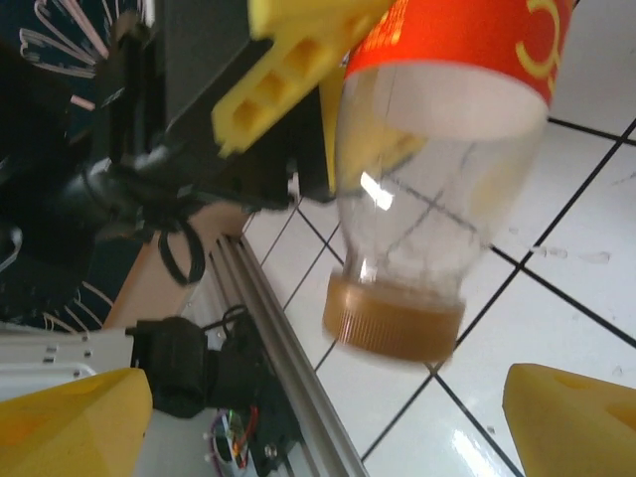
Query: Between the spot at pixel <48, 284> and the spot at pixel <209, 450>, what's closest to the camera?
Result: the spot at pixel <48, 284>
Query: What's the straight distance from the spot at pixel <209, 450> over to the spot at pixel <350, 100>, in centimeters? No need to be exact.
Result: about 52 centimeters
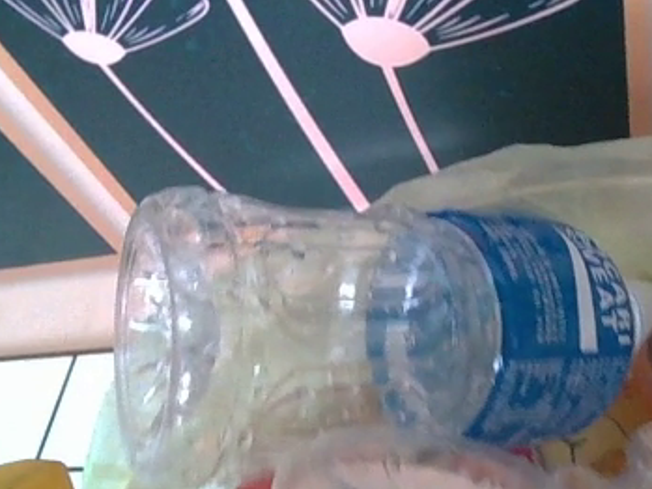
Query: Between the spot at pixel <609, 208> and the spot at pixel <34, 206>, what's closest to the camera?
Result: the spot at pixel <609, 208>
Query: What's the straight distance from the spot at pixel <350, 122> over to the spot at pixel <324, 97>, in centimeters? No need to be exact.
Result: about 2 centimeters
